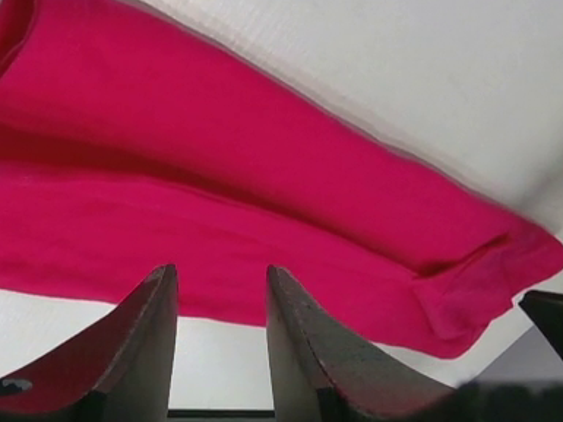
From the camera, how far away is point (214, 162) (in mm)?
326

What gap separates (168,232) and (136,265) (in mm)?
29

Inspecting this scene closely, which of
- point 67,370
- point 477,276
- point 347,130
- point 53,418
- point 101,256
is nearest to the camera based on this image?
point 53,418

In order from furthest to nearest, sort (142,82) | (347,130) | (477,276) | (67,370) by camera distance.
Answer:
(477,276)
(347,130)
(142,82)
(67,370)

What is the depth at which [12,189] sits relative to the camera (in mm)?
269

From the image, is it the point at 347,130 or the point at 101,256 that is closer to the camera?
the point at 101,256

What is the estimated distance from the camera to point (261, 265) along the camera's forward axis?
0.416m

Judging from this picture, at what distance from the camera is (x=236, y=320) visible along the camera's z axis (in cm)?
44.9

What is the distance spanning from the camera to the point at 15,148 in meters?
0.254

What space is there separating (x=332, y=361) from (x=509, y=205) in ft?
1.775

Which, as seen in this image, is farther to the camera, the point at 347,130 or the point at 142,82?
the point at 347,130

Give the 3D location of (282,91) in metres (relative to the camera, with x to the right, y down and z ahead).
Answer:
(0.000, -0.066, 0.318)

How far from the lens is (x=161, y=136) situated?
296 millimetres

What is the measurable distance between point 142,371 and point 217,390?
0.464 metres

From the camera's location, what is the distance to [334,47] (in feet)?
1.082

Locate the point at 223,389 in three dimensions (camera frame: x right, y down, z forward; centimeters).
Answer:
(-5.5, 16.5, 53.0)

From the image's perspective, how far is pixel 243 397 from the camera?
565mm

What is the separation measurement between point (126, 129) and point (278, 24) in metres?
0.096

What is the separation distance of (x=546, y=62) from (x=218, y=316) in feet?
1.029

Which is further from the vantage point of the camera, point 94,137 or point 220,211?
point 220,211

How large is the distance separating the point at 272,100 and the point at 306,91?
3.1 centimetres

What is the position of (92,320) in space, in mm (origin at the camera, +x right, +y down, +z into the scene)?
(-125, 73, 370)

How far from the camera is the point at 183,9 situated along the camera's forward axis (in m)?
0.266
